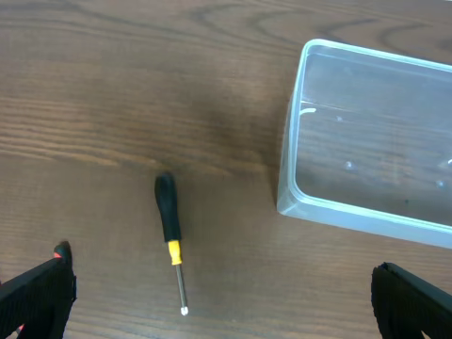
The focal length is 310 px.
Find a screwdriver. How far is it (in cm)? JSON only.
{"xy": [164, 182], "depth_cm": 34.5}
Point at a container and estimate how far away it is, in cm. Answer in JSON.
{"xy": [403, 158], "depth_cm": 39.1}
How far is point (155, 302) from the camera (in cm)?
31.0
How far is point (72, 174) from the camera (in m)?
0.35
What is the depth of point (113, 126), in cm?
38.0
